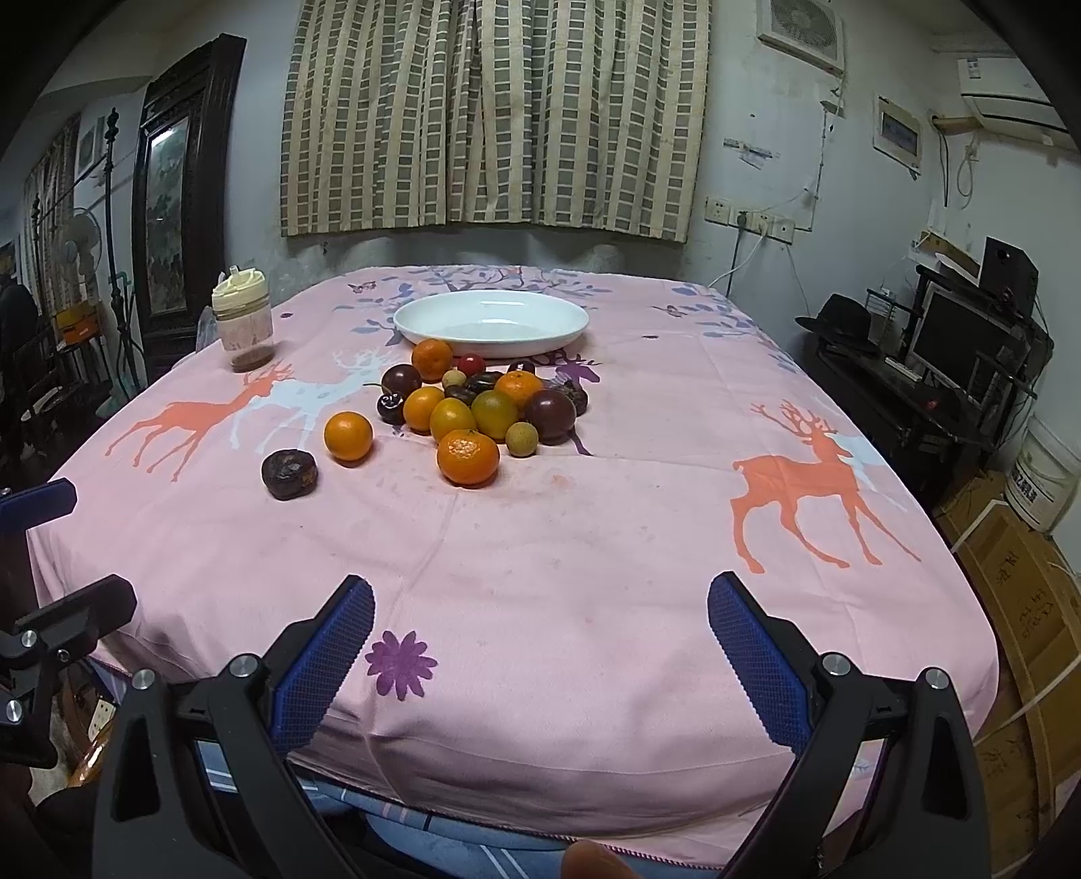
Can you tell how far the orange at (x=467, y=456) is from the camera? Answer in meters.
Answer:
0.276 m
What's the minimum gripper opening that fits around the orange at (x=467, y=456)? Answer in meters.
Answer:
0.043 m
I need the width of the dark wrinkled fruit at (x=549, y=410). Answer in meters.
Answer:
0.035 m
